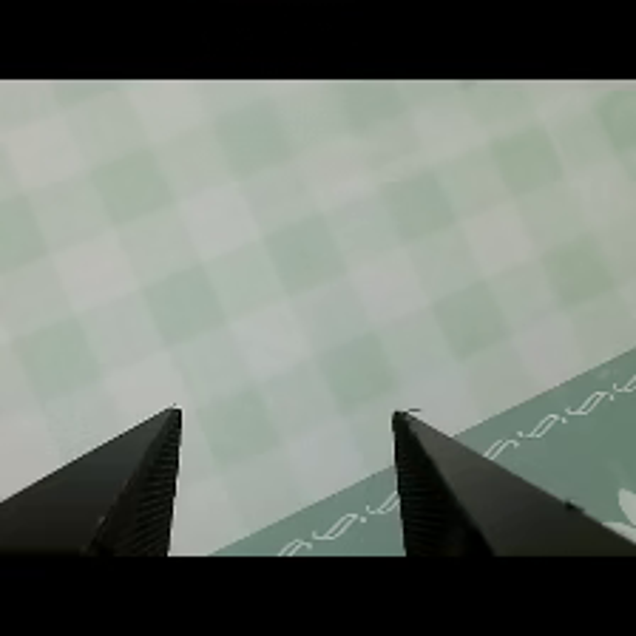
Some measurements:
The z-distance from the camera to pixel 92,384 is 15 in.
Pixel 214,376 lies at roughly 16 in from the camera.
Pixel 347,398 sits 16 in from the camera.
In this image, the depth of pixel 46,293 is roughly 15 in.
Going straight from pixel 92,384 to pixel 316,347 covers 5 in.
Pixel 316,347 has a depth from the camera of 16 in.
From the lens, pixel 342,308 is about 16 in away.
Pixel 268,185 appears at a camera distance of 16 in.
